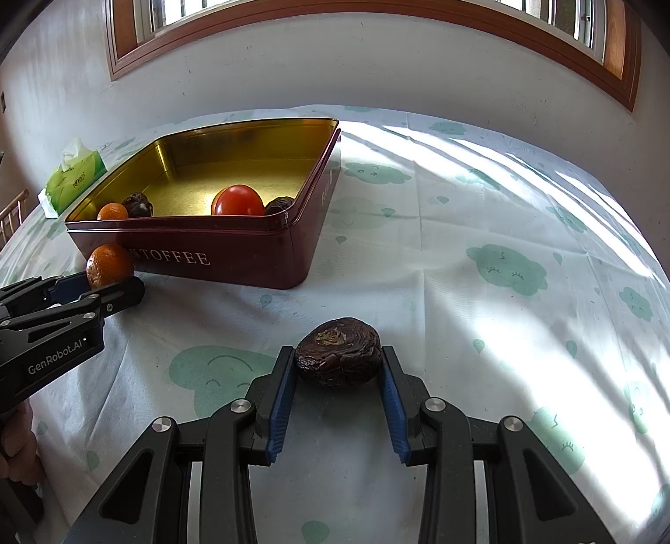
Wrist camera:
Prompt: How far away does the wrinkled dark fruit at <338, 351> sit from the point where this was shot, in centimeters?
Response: Around 10 centimeters

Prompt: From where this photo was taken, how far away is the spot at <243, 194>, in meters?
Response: Around 0.14 meters

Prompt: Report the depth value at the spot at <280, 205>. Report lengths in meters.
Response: Around 0.16 meters

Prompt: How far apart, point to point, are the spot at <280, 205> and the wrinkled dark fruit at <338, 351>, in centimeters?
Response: Around 10 centimeters

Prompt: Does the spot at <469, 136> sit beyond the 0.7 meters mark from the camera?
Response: No

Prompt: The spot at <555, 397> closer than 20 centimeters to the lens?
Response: Yes

